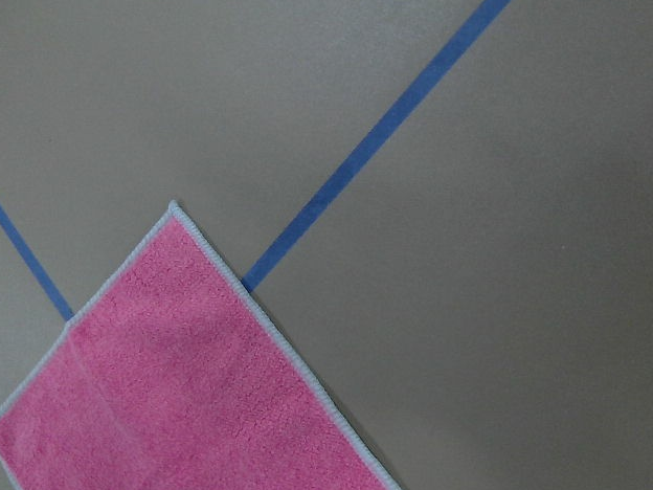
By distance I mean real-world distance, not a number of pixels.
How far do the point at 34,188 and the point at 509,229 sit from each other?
1.074ft

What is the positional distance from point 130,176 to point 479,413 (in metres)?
0.25

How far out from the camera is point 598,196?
0.21m

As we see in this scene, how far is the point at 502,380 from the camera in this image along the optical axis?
8.95 inches

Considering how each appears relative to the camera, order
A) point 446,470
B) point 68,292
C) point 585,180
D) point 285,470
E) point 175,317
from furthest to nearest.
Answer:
point 68,292, point 175,317, point 285,470, point 446,470, point 585,180

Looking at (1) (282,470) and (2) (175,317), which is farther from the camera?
(2) (175,317)

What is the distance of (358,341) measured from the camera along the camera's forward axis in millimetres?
255

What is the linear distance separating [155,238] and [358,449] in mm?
177

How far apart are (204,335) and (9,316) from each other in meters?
0.18

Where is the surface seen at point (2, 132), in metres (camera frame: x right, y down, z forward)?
(-0.248, -0.086, 0.367)

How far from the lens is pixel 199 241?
0.29m

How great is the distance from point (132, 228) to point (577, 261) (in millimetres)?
260

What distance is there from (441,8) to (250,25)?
111 millimetres

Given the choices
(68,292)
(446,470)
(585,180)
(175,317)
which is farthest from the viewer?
(68,292)

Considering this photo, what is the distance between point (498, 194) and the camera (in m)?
0.23

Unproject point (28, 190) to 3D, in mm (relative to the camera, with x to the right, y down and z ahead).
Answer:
(-220, -41, 355)

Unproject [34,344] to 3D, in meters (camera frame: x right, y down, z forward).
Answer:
(-0.213, 0.073, 0.351)

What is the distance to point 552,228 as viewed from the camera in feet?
0.72

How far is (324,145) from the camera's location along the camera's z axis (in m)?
0.26

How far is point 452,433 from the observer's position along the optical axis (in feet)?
0.77

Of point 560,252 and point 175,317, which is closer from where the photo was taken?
point 560,252

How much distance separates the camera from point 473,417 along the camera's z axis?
23.2 centimetres

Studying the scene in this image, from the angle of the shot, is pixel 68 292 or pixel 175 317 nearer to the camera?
pixel 175 317
